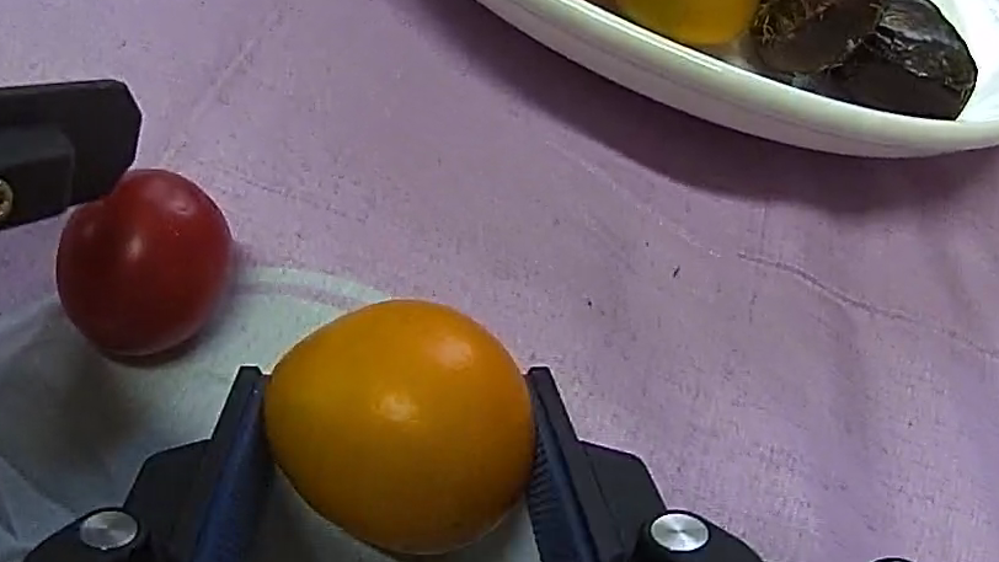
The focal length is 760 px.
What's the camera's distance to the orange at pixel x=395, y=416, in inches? 3.7
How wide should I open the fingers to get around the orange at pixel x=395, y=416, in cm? 3.5
